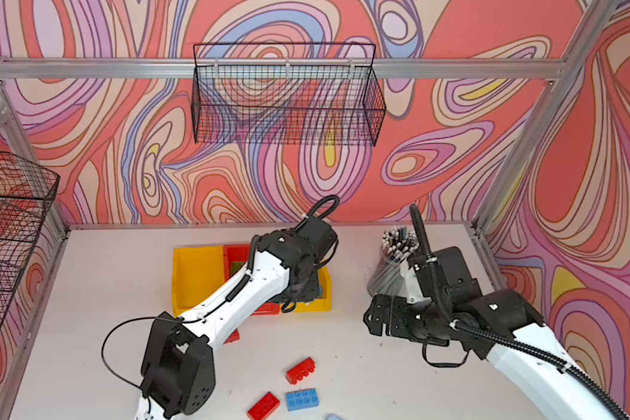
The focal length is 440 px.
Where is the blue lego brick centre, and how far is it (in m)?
(295, 400), 0.896 m
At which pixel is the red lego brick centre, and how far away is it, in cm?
(260, 413), 88.6 cm
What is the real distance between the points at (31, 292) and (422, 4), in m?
1.10
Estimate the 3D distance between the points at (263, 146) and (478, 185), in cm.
59.9
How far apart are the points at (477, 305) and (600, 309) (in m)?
0.51
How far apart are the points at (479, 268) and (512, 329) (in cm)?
73.6
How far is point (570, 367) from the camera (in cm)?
47.3
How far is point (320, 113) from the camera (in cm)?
104.9
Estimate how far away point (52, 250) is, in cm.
124.4
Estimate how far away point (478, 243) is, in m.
1.25
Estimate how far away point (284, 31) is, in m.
0.91
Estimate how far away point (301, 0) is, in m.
0.88
